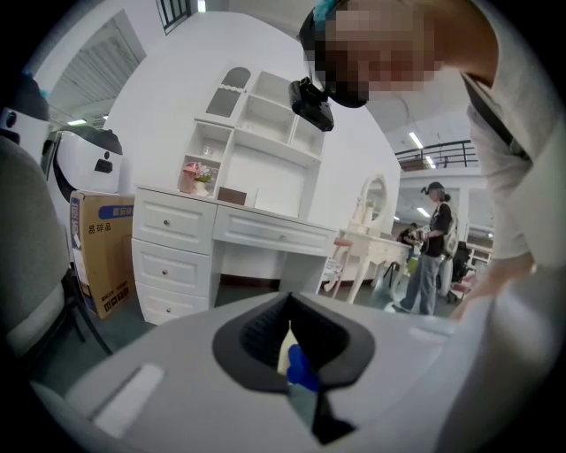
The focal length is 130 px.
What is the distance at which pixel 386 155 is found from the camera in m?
1.583

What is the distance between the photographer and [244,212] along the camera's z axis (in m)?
0.539

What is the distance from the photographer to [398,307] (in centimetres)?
125.3

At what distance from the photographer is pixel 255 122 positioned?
99.4 cm

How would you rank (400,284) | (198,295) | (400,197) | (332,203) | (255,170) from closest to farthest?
(198,295), (255,170), (332,203), (400,284), (400,197)

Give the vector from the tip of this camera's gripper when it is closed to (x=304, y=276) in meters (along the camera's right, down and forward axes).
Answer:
(0.121, 0.306, 0.801)

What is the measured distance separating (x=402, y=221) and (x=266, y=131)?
255.48 inches

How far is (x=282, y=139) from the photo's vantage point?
1.097 m

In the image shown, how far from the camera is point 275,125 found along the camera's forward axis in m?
1.052

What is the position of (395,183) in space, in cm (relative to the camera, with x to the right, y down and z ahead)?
(176.9, -69.8, 174.0)

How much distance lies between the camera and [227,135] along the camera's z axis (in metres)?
0.833

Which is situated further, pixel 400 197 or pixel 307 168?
pixel 400 197

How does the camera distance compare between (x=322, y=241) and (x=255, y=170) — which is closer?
(x=322, y=241)

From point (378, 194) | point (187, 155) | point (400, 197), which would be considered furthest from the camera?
point (400, 197)

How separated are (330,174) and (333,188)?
6.02 inches

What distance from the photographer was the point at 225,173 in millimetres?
924

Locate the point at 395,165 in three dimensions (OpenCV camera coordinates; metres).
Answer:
(1.785, -1.009, 1.693)

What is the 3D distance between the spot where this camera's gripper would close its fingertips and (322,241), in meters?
0.605

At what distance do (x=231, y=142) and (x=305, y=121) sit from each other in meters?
0.646

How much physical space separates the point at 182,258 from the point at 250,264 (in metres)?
0.764

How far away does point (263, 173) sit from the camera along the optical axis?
3.632ft

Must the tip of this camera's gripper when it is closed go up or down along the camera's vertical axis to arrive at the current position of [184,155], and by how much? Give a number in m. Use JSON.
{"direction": "up", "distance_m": 0.525}

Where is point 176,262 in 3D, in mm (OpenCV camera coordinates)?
(-481, 157, 470)

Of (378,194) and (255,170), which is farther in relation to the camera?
(378,194)

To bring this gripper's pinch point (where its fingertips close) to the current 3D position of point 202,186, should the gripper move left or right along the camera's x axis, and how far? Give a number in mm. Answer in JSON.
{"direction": "left", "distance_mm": 564}

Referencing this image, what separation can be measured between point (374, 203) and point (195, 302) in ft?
6.191

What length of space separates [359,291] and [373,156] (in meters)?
1.880
